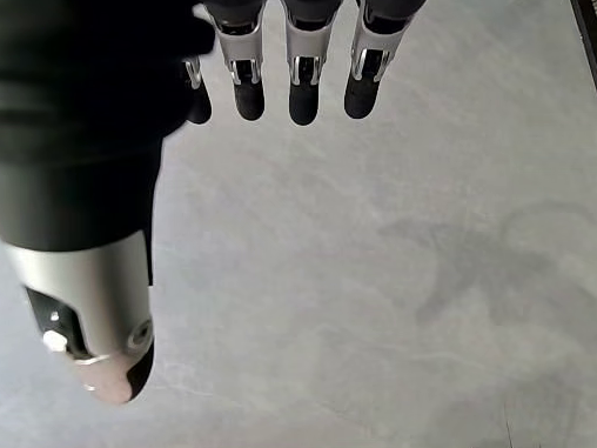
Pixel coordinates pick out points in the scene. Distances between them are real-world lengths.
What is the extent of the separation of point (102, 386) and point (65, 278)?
3.9 centimetres

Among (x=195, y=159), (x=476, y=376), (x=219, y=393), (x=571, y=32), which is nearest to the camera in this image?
(x=219, y=393)

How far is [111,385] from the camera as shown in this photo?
0.09 metres

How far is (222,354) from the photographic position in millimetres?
350

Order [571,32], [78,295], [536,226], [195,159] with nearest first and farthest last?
1. [78,295]
2. [195,159]
3. [536,226]
4. [571,32]

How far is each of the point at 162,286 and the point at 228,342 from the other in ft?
0.28

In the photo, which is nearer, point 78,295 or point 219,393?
point 78,295

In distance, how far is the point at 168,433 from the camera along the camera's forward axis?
0.32 m

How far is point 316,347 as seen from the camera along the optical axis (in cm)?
38.3

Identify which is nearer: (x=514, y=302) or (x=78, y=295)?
(x=78, y=295)

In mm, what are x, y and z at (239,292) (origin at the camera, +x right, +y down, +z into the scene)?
(-61, 69, 369)

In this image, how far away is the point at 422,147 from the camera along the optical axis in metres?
0.49

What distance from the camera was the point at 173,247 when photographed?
358mm

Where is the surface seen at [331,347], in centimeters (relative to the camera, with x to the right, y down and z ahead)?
(3.5, 13.2, 38.9)

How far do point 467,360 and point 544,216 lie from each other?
237 mm

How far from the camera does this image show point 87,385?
87 mm

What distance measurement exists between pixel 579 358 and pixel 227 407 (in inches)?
18.32

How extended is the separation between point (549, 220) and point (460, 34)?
285mm

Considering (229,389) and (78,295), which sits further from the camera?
(229,389)

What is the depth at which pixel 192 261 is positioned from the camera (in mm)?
361

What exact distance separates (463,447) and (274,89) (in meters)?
0.46

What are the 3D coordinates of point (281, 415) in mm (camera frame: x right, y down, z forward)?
(-17, 190, 355)

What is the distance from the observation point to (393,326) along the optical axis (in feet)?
1.37
